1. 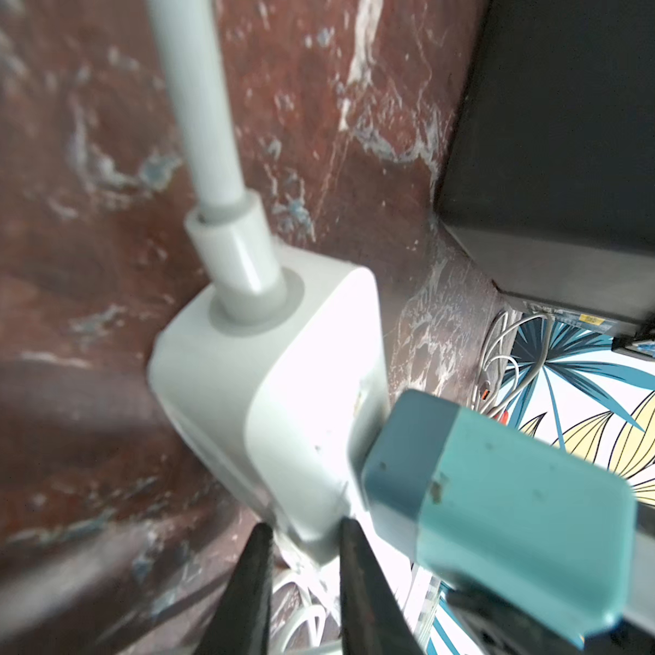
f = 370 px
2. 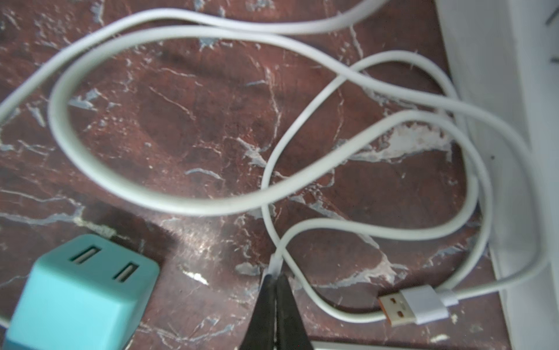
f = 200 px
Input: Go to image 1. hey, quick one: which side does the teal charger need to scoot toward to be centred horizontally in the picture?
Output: left
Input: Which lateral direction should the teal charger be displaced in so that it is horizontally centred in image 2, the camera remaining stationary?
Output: right
